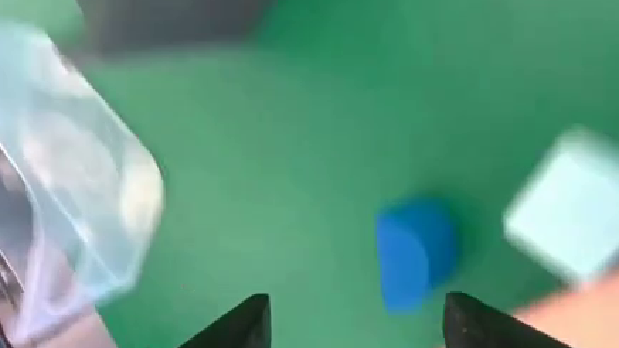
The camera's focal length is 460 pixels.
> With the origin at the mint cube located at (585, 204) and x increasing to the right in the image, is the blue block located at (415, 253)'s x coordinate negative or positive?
negative
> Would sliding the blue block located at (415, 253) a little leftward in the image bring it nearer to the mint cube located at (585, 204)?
no
